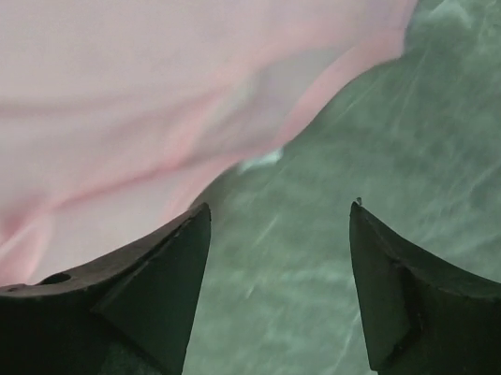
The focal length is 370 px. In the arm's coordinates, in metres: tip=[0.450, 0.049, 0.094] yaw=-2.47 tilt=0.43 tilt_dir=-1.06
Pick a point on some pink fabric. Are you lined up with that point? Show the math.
Pink fabric: pixel (147, 67)
Going straight down, the gripper lands at: (274, 142)
Error right in the picture ≈ -0.066 m
Error up in the picture ≈ 0.045 m
Picture right, in the arm's axes = (cos(yaw), sin(yaw)) = (cos(-2.47), sin(-2.47)) = (-0.783, -0.622)
Picture up, in the arm's axes = (-sin(yaw), cos(yaw)) = (0.622, -0.783)
Move = error right × picture right + error up × picture up = -0.066 × (-0.783, -0.622) + 0.045 × (0.622, -0.783) = (0.080, 0.006) m
Goal = tip + move = (0.450, 0.049) + (0.080, 0.006) = (0.530, 0.055) m
Distance to move = √(0.080² + 0.006²) = 0.080 m
Lined up (within 0.02 m)? 0.080 ≥ 0.02, so no
